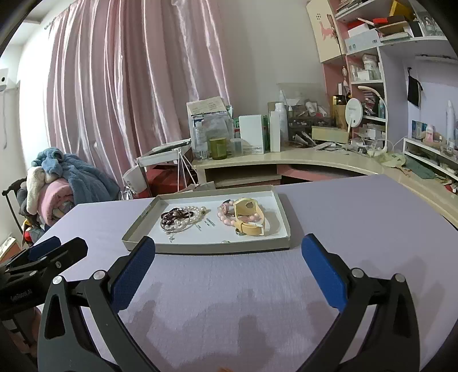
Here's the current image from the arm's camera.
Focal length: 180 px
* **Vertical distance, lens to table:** 0.202 m.
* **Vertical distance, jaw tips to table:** 0.118 m.
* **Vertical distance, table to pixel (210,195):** 0.017 m.
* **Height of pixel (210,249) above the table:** 0.016 m.
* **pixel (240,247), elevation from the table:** 0.017 m.
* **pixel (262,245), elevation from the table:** 0.017 m.
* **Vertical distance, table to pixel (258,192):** 0.016 m.
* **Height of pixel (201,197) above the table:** 0.016 m.
